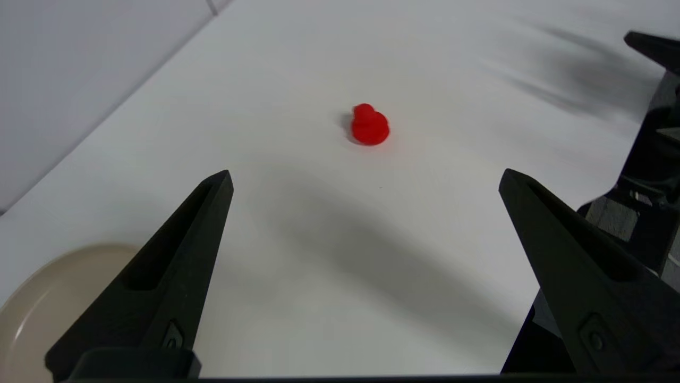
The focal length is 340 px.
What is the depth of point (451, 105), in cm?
44.7
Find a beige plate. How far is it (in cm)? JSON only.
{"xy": [37, 303], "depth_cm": 37.1}
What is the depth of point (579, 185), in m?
0.39
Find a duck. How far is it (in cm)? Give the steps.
Location: (368, 125)
Opposite edges: (351, 121), (390, 129)
Size in the image = √((390 − 351)² + (129 − 121)²) = 40 px
True size ≈ 4.8 cm
Depth = focal length × true size ÷ size in the image = 340 × 4.8 ÷ 40 = 40.8 cm
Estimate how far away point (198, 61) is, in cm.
52.1
